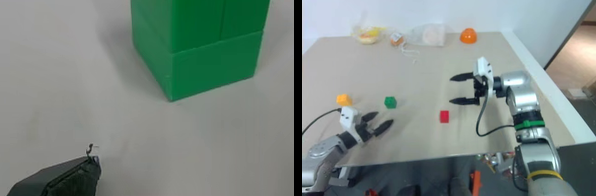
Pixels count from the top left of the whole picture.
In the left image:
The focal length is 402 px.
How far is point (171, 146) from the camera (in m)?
0.112
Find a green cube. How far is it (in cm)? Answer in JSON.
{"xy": [200, 5], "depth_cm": 10.2}
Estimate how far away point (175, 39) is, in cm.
10.5
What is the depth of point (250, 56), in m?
0.124
